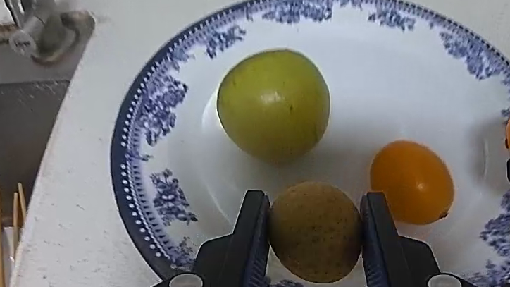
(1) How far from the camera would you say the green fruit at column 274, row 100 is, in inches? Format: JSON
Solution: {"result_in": 6.8}
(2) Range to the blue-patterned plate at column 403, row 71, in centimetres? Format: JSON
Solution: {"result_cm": 24.4}
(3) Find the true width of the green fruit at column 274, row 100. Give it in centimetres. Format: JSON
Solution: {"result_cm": 4.7}
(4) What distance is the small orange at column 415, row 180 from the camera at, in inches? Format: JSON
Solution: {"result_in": 6.4}
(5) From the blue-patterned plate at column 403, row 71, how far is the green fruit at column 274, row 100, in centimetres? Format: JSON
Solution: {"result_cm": 9.8}
